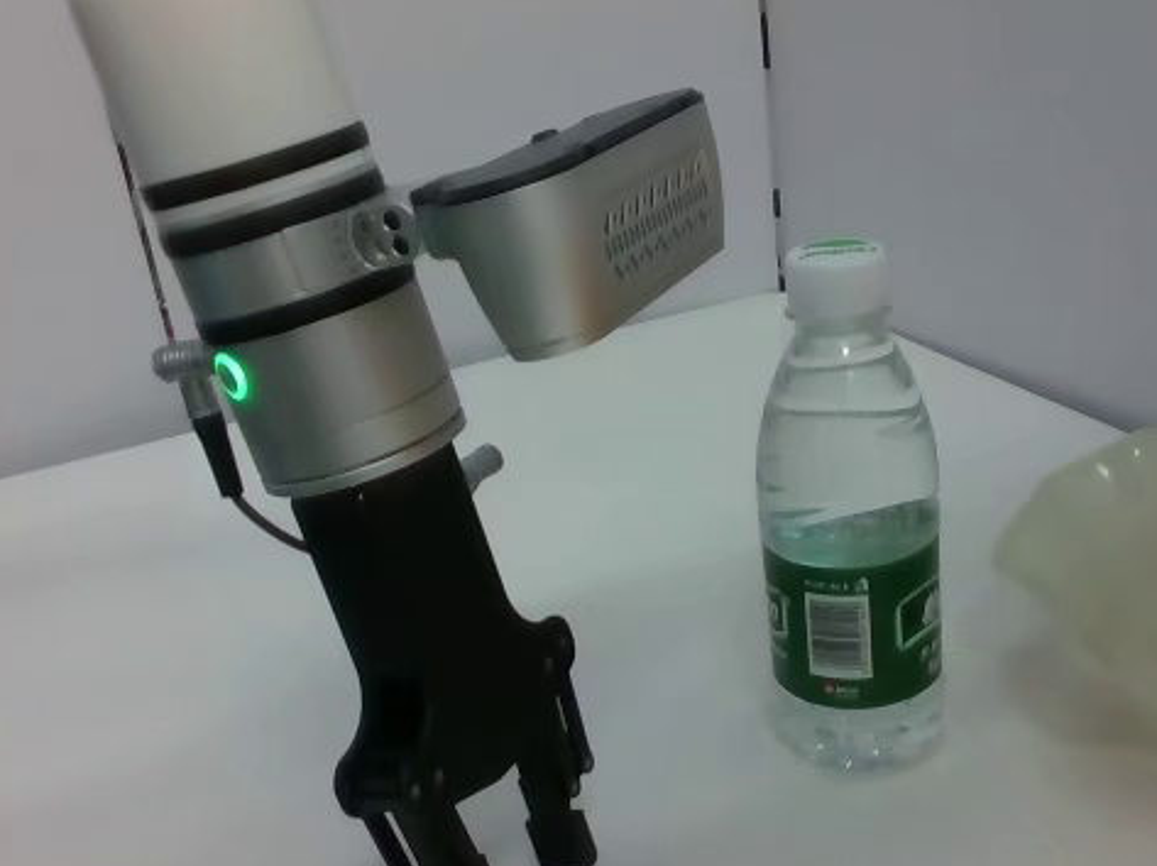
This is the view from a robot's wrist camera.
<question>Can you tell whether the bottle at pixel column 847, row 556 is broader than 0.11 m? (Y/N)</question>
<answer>N</answer>
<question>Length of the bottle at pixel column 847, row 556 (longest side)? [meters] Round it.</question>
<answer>I make the bottle at pixel column 847, row 556 about 0.18 m.</answer>
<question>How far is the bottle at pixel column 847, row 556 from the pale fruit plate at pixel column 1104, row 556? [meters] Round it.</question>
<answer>They're about 0.15 m apart.</answer>
